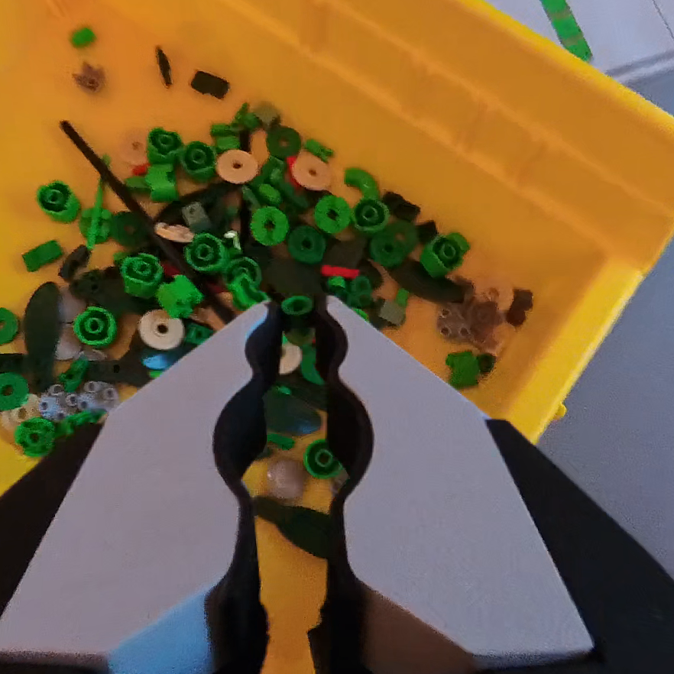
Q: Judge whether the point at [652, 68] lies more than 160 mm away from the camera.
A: Yes
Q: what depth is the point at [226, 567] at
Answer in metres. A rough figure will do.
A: 0.07 m
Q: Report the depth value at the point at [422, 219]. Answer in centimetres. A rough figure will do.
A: 28 cm
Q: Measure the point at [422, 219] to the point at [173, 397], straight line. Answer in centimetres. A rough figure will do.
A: 20 cm
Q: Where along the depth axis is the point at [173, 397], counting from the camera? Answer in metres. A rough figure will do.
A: 0.10 m
